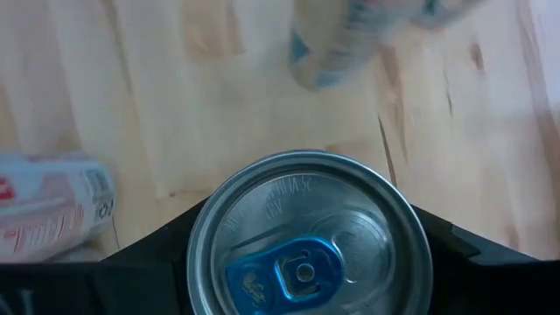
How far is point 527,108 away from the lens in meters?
0.213

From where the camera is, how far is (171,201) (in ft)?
0.685

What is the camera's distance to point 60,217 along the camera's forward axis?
0.148 m

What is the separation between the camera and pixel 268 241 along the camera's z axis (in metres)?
0.073

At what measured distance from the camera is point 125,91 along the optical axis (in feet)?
0.679

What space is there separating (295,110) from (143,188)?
125 millimetres

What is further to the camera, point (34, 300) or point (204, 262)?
point (204, 262)

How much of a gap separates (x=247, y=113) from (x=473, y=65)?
17.4 centimetres

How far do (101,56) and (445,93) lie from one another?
0.257 m

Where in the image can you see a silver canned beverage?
[301,241]

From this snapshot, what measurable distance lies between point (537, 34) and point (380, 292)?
254 millimetres

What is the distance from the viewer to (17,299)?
36mm

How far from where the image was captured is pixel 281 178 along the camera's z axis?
78 mm

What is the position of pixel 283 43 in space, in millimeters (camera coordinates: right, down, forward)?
(3, -83, 208)

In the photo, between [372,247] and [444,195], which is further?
[444,195]

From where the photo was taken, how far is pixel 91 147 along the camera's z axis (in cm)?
20.7

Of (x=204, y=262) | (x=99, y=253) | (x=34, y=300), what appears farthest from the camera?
(x=99, y=253)

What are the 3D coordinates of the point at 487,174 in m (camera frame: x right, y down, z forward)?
(0.158, 0.014, 0.213)
